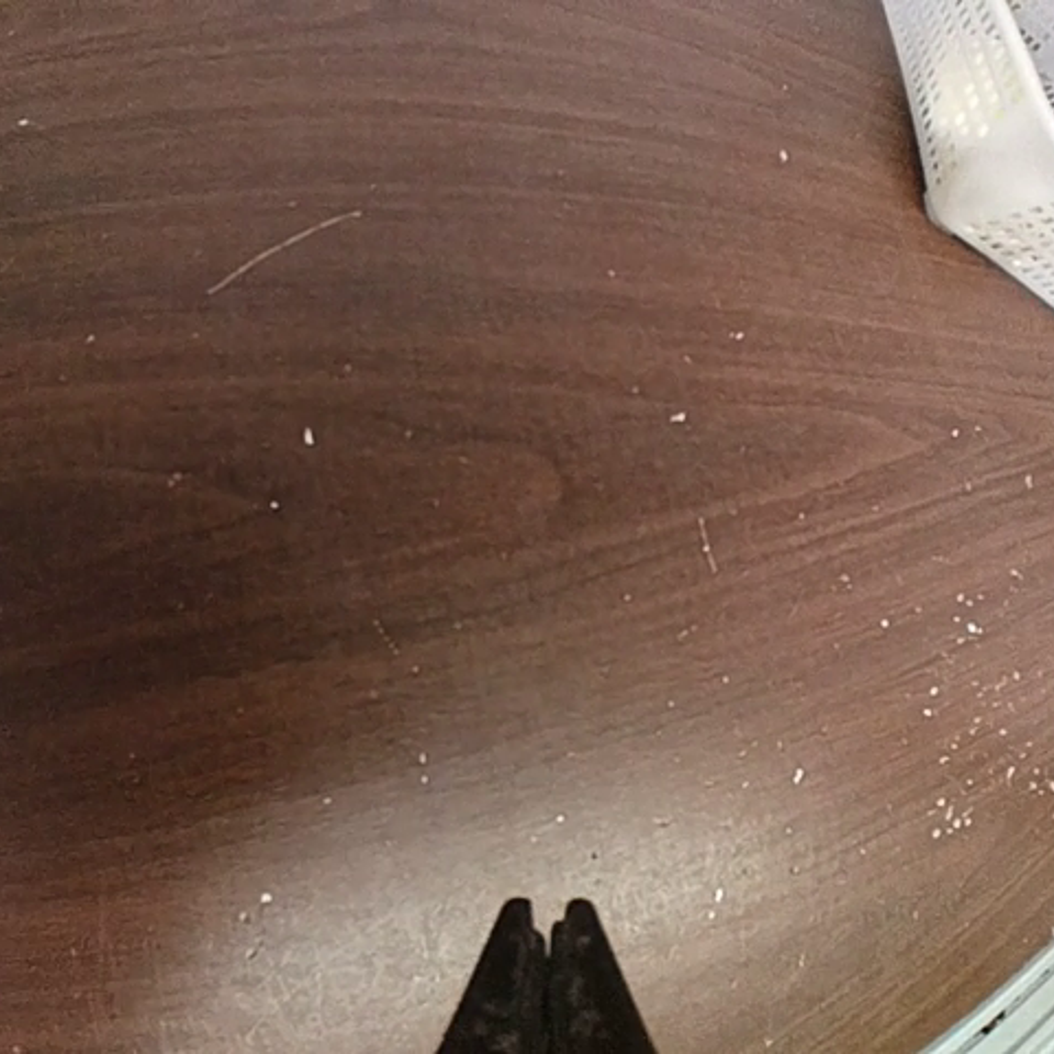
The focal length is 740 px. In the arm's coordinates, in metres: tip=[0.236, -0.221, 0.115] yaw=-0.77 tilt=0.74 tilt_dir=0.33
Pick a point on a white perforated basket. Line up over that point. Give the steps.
White perforated basket: pixel (1006, 77)
Where the gripper would land: (397, 823)
Error right in the picture ≈ 0.234 m
Error up in the picture ≈ 0.299 m
Picture right, in the arm's axes = (cos(yaw), sin(yaw)) = (cos(-0.77), sin(-0.77)) = (0.718, -0.696)
Picture up, in the arm's axes = (-sin(yaw), cos(yaw)) = (0.696, 0.718)
Move = error right × picture right + error up × picture up = 0.234 × (0.718, -0.696) + 0.299 × (0.696, 0.718) = (0.376, 0.052) m
New position = tip + move = (0.236, -0.221) + (0.376, 0.052) = (0.612, -0.169) m
Length of the move = √(0.376² + 0.052²) = 0.380 m
Lined up before the move (within 0.02 m)? 0.380 ≥ 0.02, so no
